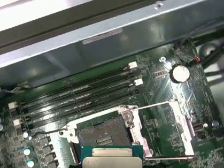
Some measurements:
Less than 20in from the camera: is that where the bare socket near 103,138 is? yes
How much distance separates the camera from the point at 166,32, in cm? 21.6
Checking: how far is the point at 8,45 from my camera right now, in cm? 11.3
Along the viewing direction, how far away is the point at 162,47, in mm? 271
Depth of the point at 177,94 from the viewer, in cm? 26.7
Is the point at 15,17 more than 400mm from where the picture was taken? no
